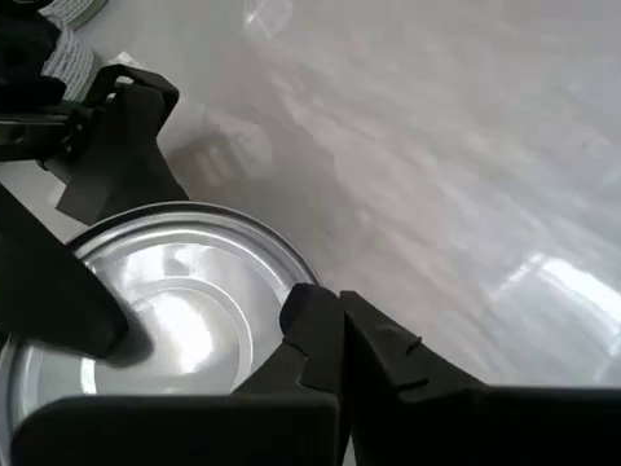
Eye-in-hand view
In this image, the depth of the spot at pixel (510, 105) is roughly 137mm.
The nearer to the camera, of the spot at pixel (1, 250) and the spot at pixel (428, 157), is the spot at pixel (1, 250).
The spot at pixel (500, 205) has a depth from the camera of 125mm.
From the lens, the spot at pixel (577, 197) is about 117mm away.
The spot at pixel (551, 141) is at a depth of 126mm.
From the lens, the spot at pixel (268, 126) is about 184mm away.
